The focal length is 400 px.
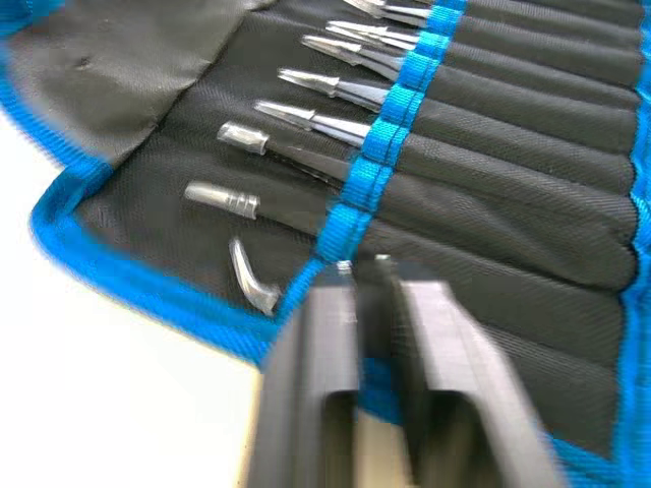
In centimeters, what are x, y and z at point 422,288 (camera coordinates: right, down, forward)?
(1.8, 0.9, 7.5)

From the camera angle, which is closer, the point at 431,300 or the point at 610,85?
the point at 431,300

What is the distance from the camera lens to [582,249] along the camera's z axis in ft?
0.370

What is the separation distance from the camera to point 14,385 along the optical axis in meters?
0.105

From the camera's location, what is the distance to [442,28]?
0.163 metres

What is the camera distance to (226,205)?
119mm

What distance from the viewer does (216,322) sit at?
0.104 meters

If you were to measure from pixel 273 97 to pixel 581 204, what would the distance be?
0.359 feet

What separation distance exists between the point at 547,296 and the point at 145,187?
0.124 metres

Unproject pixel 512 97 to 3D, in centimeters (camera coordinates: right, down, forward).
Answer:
(6.9, -5.3, 14.5)

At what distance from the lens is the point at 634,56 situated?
0.159 m

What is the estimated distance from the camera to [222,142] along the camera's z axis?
0.133 m

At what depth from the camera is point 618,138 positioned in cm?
13.6

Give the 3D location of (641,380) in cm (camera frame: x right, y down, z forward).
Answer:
(7.8, 3.5, 9.6)

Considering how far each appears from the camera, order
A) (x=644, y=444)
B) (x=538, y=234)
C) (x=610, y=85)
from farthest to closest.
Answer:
(x=610, y=85) > (x=538, y=234) > (x=644, y=444)

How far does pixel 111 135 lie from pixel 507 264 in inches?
5.31

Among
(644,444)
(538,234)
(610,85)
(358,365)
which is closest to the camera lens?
(358,365)

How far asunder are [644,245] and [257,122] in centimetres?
12.6

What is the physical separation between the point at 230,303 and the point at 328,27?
12.1cm

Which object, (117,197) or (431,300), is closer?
(431,300)

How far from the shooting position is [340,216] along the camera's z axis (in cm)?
11.7

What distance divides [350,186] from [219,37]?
0.092 meters

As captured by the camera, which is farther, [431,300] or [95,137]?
[95,137]
